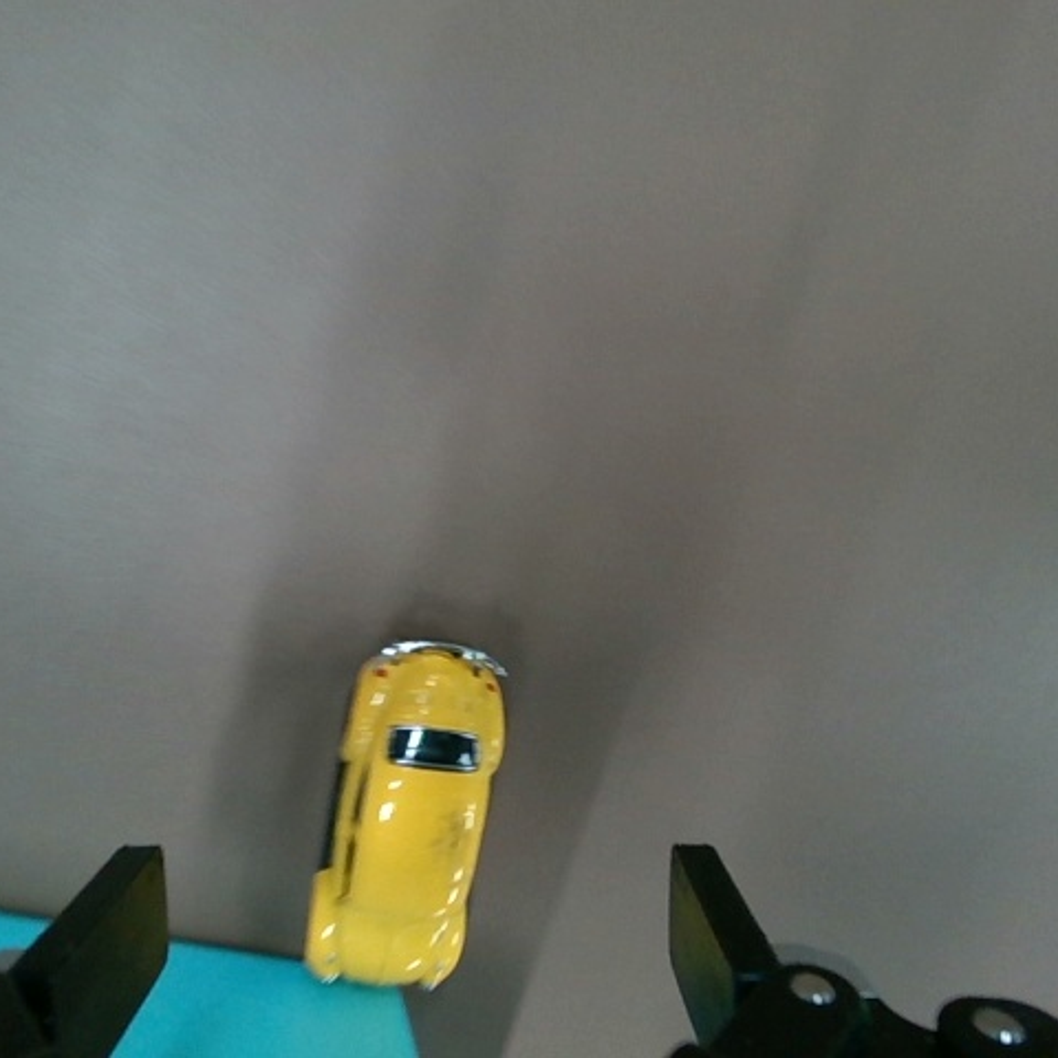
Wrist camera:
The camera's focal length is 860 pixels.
Input: So how far away from us is the car at pixel (x=426, y=726) in this picture? Answer in mm. Use a full sentence.
Output: The car at pixel (x=426, y=726) appears at a camera distance of 224 mm.
Input: What's the actual width across the car at pixel (x=426, y=726)? Answer in mm. Use a full sentence.
Output: The real width of the car at pixel (x=426, y=726) is roughly 41 mm.
Input: What size is the car at pixel (x=426, y=726) along its longest edge? Answer in mm. Use a full sentence.
Output: The estimated length of the car at pixel (x=426, y=726) is 101 mm.
